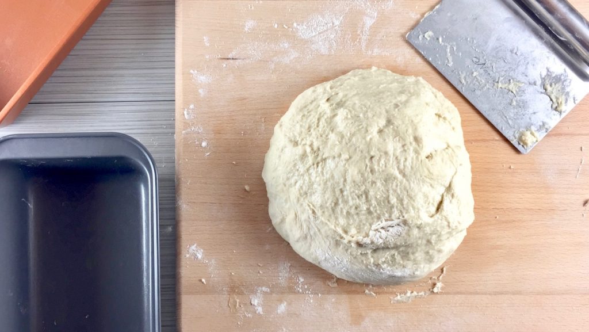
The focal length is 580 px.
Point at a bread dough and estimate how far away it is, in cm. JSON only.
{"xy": [370, 177], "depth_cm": 48.5}
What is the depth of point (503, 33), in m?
0.562
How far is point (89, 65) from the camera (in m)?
0.625
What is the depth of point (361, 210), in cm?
49.0
